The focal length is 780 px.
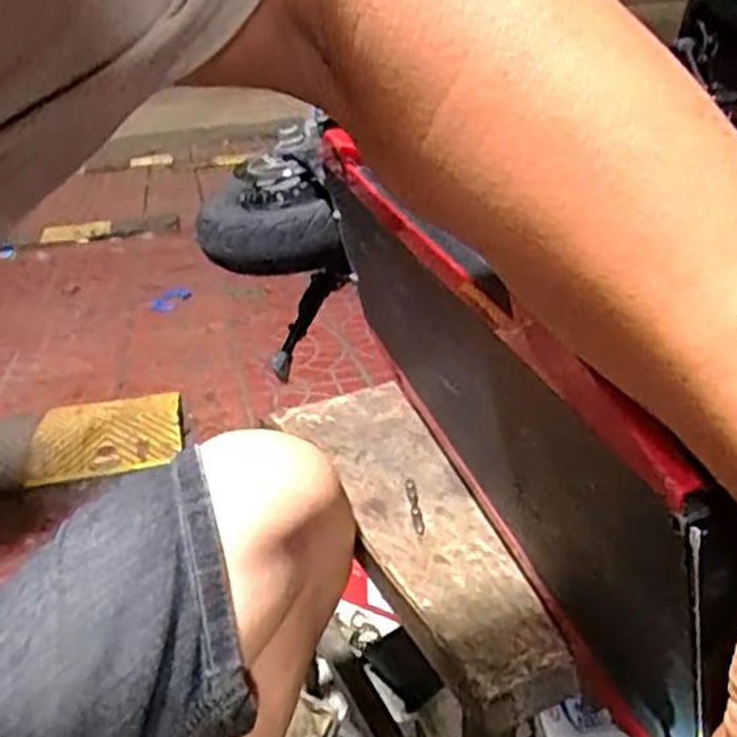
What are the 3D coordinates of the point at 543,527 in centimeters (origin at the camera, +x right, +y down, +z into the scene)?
(9.3, 8.4, 40.7)

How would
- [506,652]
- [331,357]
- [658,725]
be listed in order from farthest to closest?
[331,357] > [506,652] > [658,725]

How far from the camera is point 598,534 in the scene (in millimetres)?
321

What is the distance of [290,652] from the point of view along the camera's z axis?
1.619 feet

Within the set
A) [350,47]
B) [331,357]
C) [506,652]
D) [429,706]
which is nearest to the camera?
[350,47]

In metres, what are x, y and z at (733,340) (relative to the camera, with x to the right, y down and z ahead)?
(0.092, -0.007, 0.192)

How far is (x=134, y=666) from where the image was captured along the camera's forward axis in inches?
16.85

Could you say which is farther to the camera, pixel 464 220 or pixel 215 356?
pixel 215 356

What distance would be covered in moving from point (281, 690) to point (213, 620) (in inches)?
3.44

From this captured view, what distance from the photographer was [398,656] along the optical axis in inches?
35.08

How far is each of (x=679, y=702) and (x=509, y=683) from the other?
0.425ft

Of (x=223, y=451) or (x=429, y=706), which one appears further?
(x=429, y=706)

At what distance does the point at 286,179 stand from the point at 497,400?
48.9 cm

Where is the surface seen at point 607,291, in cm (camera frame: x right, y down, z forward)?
(6.4, -2.0, 20.4)

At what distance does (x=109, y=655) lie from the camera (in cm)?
42.8

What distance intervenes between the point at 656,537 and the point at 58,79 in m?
0.230

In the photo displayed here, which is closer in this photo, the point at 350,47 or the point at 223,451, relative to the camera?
the point at 350,47

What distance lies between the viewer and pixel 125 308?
2196mm

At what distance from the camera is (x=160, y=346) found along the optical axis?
194.0 cm

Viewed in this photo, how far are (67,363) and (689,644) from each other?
1.682 meters

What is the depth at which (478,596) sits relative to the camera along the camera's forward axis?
1.565ft

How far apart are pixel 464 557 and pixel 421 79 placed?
0.361 metres

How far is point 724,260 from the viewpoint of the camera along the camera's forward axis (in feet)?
0.630
